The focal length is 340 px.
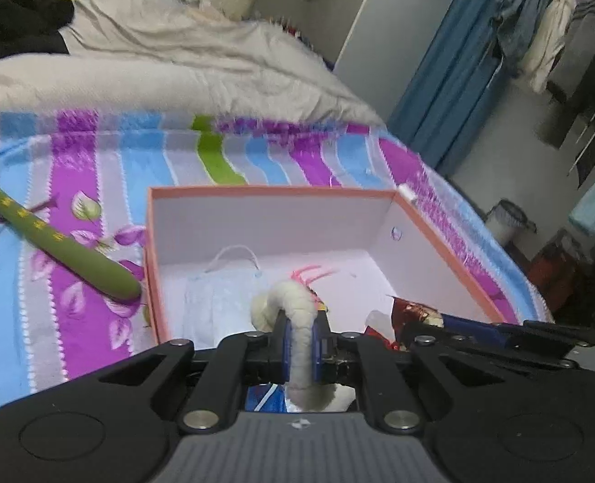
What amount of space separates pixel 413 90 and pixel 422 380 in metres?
2.505

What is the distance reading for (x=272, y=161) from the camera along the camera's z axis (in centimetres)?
62.1

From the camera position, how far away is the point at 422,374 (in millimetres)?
80

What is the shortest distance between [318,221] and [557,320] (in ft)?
5.122

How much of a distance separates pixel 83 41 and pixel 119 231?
671 mm

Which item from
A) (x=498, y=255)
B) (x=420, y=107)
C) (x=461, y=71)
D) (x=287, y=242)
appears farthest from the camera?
(x=420, y=107)

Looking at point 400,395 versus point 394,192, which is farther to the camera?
point 394,192

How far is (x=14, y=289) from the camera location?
28.8 cm

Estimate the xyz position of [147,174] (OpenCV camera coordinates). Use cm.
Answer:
(-23.7, -10.6, 49.4)

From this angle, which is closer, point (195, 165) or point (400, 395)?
point (400, 395)

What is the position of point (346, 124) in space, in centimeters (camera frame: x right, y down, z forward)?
(12.4, -29.8, 82.5)

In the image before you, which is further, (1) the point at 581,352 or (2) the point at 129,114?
(2) the point at 129,114

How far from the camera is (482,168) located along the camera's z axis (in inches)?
81.47

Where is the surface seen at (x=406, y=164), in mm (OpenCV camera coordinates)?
(251, -179, 748)

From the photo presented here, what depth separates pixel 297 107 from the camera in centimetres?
75.9

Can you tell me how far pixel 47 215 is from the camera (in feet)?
1.199

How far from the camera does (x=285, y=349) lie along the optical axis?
10.1cm

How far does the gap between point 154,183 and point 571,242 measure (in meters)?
1.850

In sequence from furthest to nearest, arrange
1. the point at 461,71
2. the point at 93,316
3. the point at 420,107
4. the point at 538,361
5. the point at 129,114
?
the point at 420,107, the point at 461,71, the point at 129,114, the point at 93,316, the point at 538,361

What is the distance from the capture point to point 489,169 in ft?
6.649

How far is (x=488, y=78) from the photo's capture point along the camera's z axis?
171.1 cm

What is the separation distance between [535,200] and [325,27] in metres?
1.711

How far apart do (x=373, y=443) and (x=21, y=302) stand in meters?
0.398
